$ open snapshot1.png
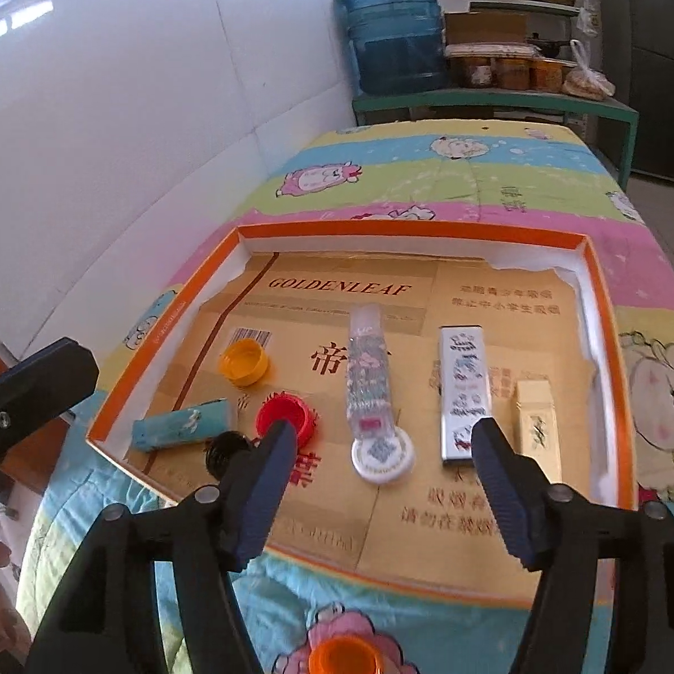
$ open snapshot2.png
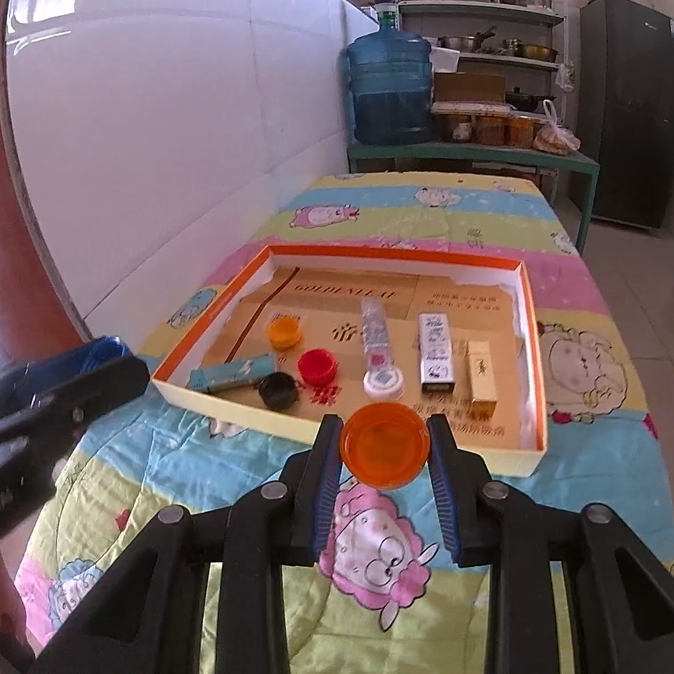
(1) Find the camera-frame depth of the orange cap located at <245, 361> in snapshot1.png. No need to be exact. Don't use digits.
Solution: twenty-one centimetres
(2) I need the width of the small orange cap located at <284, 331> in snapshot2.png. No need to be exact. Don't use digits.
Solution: three centimetres
